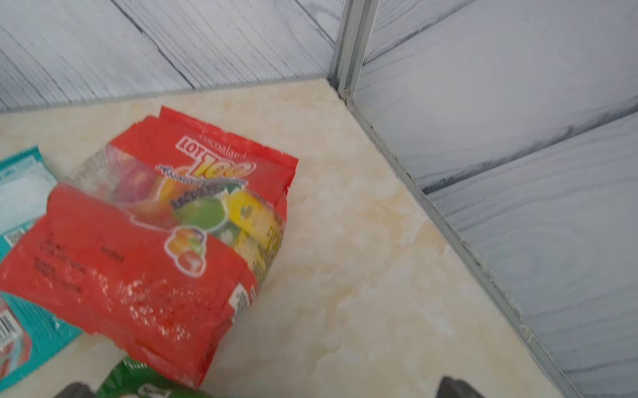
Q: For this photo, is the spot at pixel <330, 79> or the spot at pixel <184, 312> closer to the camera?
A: the spot at pixel <184, 312>
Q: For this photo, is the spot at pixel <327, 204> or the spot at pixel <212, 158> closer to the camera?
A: the spot at pixel <212, 158>
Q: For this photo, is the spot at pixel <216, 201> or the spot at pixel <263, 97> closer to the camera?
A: the spot at pixel <216, 201>
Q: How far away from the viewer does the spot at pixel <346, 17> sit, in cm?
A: 41.0 centimetres
